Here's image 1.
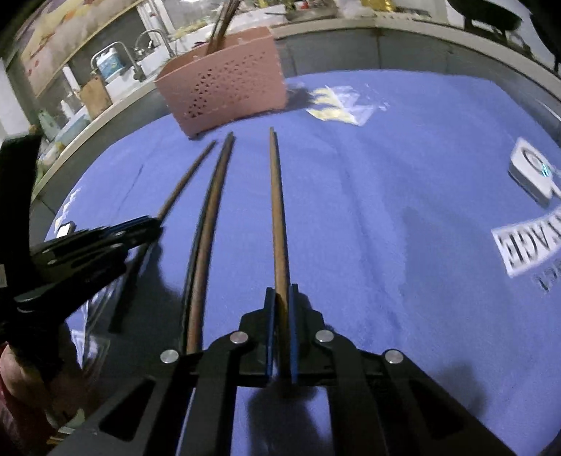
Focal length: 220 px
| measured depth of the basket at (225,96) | 24.1 centimeters |
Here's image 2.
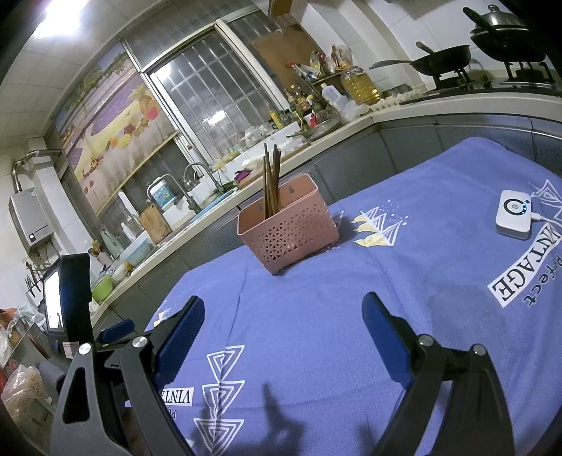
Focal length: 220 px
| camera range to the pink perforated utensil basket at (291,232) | 37.1 centimeters |
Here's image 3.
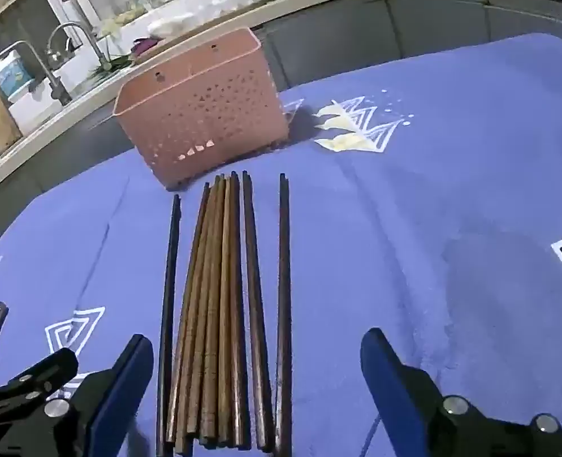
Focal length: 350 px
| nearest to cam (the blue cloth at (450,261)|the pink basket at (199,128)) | the blue cloth |
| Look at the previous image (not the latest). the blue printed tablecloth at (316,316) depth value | 27.2 centimeters |
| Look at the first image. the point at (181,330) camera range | 12.5 centimeters |
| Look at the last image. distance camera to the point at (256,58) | 29.7 centimeters |
